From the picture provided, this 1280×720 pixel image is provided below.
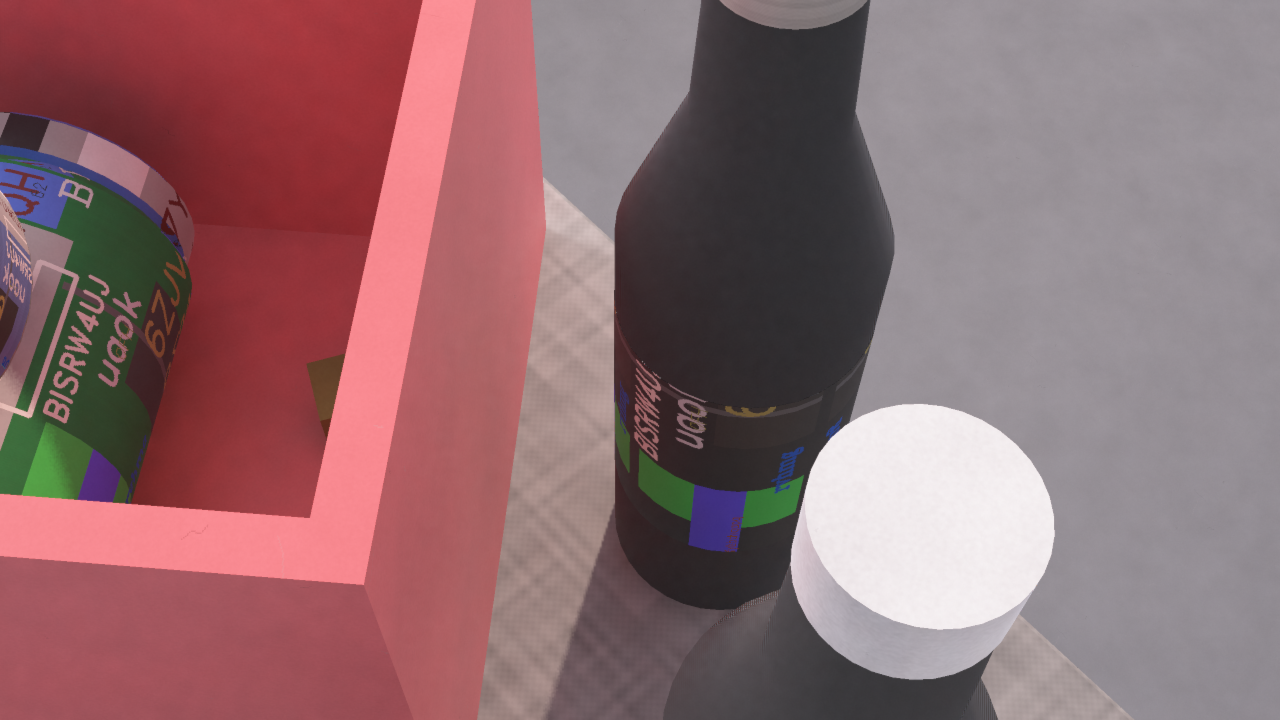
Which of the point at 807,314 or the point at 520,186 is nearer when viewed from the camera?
the point at 807,314

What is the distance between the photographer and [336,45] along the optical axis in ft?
1.326

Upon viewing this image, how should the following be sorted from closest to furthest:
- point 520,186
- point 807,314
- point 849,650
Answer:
point 849,650
point 807,314
point 520,186

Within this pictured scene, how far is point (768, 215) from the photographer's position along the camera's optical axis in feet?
0.912

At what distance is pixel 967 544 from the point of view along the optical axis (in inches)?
6.88

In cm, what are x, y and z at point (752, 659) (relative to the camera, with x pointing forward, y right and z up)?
(22.6, 1.7, -4.6)

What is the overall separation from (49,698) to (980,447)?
21.1cm

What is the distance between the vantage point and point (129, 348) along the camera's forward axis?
386mm

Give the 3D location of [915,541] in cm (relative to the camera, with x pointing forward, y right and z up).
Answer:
(17.5, 3.3, -2.2)

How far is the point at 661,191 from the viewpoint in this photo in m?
0.291

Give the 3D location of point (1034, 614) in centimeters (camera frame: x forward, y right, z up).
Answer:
(131.9, 35.5, -22.9)

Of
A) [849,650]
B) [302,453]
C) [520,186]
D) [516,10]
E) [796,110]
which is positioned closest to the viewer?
[849,650]

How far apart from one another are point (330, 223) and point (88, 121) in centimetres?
7.9

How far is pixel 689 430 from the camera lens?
33.3 cm

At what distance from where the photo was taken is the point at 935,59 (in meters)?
1.672

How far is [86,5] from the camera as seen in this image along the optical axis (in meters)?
0.398

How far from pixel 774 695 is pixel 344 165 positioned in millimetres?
280

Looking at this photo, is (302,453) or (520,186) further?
(302,453)

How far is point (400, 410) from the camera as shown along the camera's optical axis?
0.841 feet

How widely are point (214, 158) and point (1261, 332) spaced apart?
4.202ft

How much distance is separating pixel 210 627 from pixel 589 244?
247mm

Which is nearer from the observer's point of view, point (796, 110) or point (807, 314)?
point (796, 110)

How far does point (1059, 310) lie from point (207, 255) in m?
1.166
